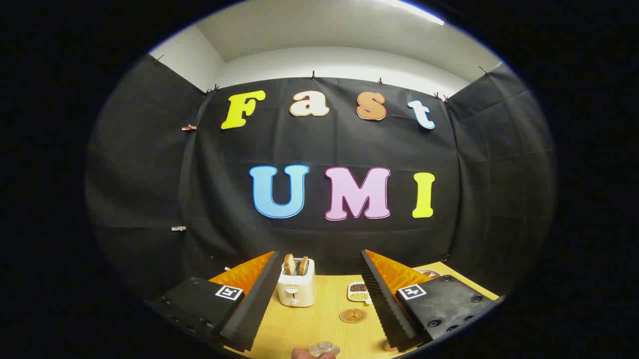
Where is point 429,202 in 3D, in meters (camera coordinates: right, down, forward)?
(0.609, 0.107, 0.802)

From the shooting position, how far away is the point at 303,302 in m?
0.391

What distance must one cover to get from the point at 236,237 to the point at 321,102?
95.3cm

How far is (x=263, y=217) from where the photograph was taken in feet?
2.401

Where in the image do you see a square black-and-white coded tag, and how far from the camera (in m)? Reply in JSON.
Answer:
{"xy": [229, 291], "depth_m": 0.061}

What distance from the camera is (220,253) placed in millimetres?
704

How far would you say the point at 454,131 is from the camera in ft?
2.856

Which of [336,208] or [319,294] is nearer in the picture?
[319,294]

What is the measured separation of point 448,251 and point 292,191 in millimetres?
1127

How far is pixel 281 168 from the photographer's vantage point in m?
0.759

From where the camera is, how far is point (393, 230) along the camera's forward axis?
2.524 feet

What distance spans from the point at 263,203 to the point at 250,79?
3.396 ft

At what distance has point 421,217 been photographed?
0.790 m

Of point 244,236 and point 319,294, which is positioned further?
point 244,236

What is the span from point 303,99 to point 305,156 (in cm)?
41.0

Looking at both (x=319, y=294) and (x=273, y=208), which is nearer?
(x=319, y=294)

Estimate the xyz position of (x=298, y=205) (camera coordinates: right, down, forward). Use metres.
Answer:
(-0.118, 0.101, 0.747)

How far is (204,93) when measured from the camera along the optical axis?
78.7cm

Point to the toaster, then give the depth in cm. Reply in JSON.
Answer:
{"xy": [296, 288], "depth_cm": 39.0}

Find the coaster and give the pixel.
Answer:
(352, 314)
